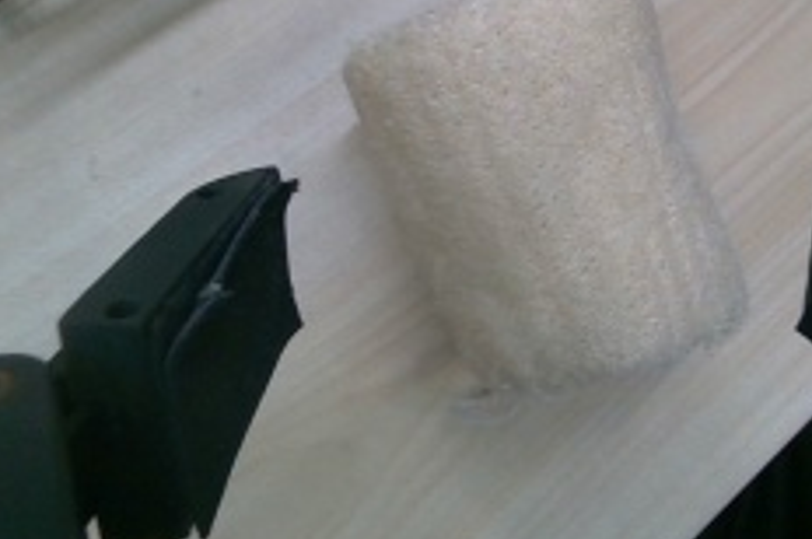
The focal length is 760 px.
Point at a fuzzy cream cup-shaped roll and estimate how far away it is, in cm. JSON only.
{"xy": [554, 211], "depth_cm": 13.3}
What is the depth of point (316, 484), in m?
0.17
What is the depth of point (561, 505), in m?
0.18
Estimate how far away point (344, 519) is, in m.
0.17
